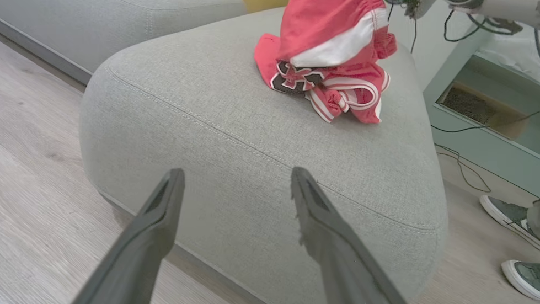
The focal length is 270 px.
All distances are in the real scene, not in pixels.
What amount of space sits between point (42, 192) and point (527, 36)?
1647 mm

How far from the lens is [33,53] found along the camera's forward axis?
85.8cm

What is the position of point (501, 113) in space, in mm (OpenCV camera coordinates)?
(1034, -171, 1263)

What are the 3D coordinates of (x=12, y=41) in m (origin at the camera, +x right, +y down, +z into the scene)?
(-0.870, -0.376, 0.802)

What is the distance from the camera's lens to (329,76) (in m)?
0.359

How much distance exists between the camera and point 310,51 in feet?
1.122

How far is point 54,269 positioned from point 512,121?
170.9 cm

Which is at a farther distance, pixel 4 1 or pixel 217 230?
pixel 4 1

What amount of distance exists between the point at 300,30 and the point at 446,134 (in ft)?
4.169

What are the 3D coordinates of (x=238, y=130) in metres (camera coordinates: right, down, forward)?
(-0.040, -0.027, 0.335)

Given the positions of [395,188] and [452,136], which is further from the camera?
[452,136]

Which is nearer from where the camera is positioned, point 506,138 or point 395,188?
point 395,188

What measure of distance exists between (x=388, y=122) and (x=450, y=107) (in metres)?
1.077

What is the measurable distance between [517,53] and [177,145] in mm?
1379

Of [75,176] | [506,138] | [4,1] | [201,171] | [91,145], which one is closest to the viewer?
[201,171]

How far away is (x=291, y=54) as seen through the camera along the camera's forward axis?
350 mm

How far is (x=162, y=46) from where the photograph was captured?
42.5 centimetres

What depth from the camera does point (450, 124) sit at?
1.312 meters

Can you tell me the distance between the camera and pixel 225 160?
32.8 centimetres

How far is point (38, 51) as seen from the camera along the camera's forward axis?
2.517 ft

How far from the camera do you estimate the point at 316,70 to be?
1.176ft

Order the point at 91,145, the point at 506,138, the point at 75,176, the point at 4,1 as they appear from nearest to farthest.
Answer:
the point at 91,145 < the point at 75,176 < the point at 4,1 < the point at 506,138

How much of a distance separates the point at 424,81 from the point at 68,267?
152.4cm
